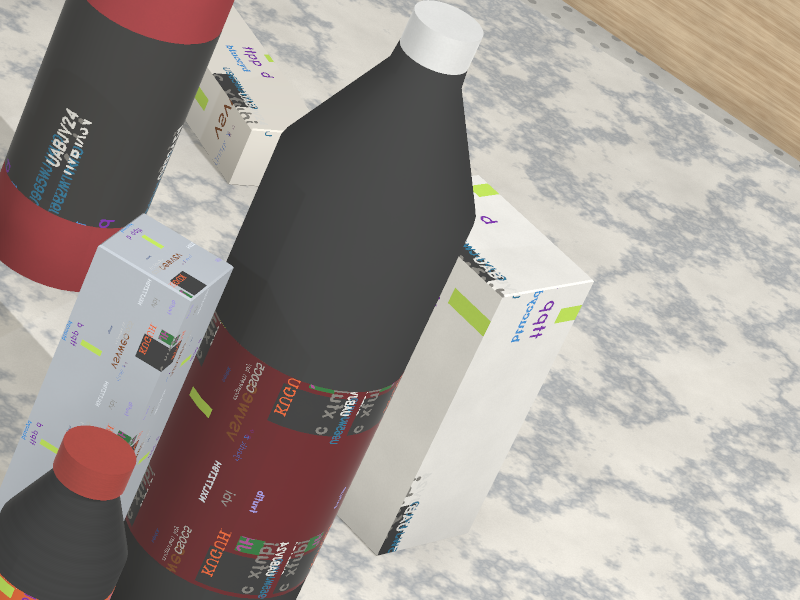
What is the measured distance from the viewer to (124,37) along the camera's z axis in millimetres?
1555

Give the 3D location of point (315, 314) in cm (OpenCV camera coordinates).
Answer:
(-3.4, 0.6, 133.1)

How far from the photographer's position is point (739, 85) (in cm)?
417.3

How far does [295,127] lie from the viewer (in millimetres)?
1339

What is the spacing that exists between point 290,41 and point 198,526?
0.615m

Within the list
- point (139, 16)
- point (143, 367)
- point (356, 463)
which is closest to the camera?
point (143, 367)

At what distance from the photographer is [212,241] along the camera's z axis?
172.4 cm

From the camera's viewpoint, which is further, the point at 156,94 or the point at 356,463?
the point at 156,94

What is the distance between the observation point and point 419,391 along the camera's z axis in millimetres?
1511

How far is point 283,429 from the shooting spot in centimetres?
135.9

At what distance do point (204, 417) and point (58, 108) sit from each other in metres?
0.269

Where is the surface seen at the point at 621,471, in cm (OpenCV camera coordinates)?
(11.5, 8.9, 169.2)

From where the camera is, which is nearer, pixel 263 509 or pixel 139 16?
pixel 263 509

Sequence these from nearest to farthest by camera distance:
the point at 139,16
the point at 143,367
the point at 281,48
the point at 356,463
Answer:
the point at 143,367 < the point at 356,463 < the point at 139,16 < the point at 281,48

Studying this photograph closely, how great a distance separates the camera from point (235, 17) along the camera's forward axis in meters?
1.863

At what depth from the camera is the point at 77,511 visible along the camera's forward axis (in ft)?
4.160

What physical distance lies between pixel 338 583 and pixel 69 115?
0.266 meters

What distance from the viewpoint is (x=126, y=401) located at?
1314 mm

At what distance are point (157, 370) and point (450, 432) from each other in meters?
0.246

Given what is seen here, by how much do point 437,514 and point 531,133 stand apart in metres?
0.467

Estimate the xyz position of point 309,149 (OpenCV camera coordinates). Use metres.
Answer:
(-0.037, -0.061, 1.320)

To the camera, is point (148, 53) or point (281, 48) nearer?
point (148, 53)

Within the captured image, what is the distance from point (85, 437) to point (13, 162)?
369 millimetres
